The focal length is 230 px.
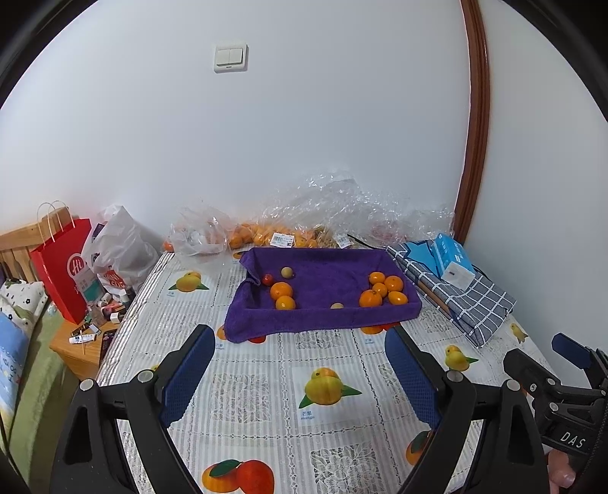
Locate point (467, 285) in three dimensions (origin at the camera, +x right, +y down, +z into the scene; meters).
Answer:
(0.412, 0.054, 0.466)

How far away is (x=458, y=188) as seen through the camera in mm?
676

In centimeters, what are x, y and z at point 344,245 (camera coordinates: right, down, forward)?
(11.3, -4.5, 58.9)

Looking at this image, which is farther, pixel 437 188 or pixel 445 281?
pixel 437 188

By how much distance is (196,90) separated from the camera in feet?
1.478

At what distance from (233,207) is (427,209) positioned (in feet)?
2.098

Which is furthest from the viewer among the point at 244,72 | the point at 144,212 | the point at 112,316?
the point at 144,212

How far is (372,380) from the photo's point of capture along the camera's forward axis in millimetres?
299

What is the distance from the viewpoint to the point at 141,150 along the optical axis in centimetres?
50.7

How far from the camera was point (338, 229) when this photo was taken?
2.039 feet

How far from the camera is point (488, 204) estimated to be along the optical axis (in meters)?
0.587

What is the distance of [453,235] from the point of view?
74.2 cm

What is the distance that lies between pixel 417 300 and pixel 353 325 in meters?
0.144

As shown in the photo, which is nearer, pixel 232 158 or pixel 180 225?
pixel 180 225

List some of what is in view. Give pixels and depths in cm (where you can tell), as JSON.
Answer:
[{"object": "red paper bag", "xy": [61, 265]}, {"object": "small red fruit", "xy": [267, 280], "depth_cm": 45.9}, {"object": "grey plastic bag", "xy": [117, 247], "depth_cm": 48.3}, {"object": "purple towel-lined tray", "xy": [323, 315], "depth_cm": 37.2}]

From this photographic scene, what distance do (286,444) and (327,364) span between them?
13.9 centimetres

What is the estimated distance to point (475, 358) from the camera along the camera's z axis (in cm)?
31.2

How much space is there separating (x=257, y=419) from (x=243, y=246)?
1.478 feet
